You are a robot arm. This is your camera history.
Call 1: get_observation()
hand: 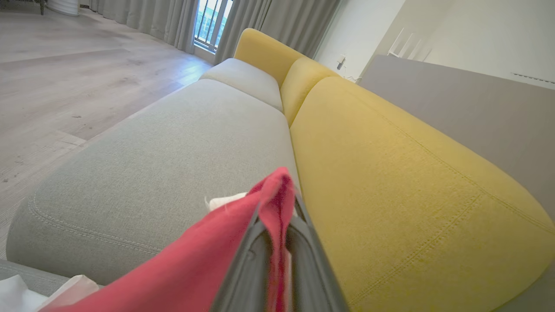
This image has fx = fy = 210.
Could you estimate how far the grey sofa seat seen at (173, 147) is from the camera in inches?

Approximately 20.6 inches

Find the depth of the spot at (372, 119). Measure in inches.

Approximately 22.8 inches

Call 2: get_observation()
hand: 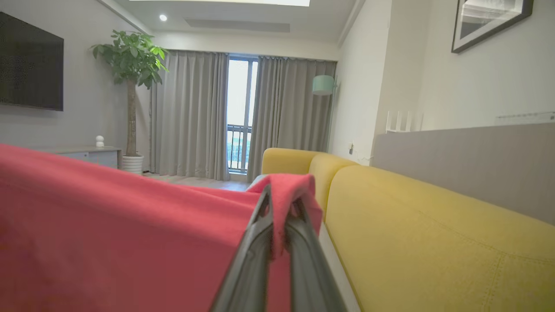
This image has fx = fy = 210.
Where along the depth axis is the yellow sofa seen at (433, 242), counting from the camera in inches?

Approximately 16.1 inches

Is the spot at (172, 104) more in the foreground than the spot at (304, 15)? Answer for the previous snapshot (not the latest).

Yes

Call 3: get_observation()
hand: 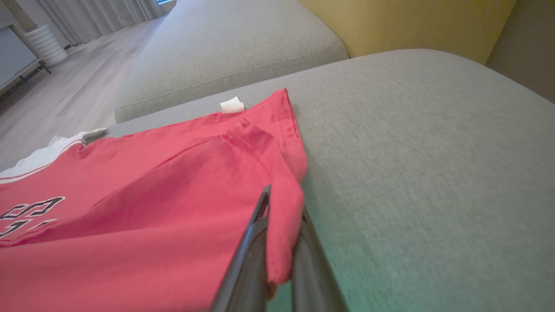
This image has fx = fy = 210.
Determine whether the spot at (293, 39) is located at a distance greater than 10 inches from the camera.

Yes

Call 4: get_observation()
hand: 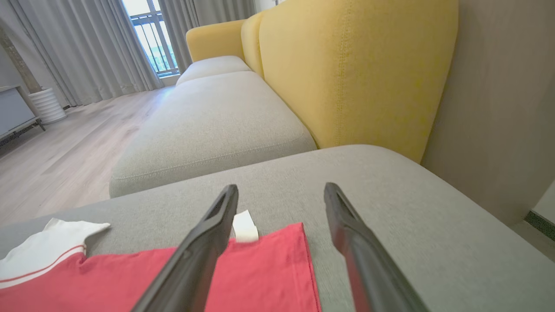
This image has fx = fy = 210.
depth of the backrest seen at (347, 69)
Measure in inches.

Approximately 17.7 inches

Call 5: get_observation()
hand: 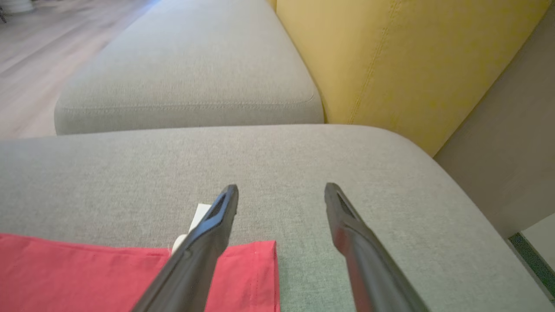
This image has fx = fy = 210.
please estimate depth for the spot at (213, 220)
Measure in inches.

Approximately 3.4 inches

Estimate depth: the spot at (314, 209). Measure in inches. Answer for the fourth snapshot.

Approximately 11.1 inches

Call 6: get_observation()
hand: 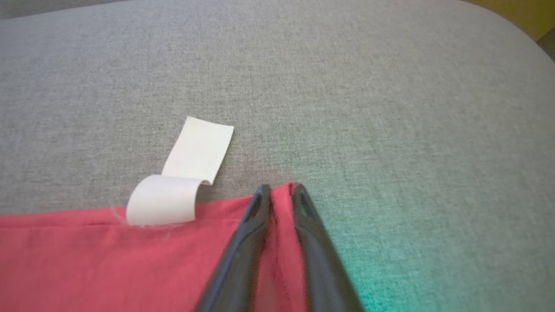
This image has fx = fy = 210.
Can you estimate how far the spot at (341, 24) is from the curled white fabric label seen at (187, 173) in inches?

Approximately 6.0 inches

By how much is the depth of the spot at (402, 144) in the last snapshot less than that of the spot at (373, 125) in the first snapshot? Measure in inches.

17.2 inches

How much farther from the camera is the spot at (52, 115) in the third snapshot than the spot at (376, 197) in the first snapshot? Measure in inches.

37.4 inches

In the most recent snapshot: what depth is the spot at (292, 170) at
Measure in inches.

Approximately 4.1 inches

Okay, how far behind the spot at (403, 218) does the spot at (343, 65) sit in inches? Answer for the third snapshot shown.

Approximately 6.8 inches

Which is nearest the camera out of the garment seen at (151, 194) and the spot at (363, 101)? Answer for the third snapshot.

The garment seen at (151, 194)

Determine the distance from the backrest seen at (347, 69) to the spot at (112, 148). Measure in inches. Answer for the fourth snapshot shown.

Approximately 67.7 inches

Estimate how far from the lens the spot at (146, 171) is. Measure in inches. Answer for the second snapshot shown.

Approximately 136.4 inches

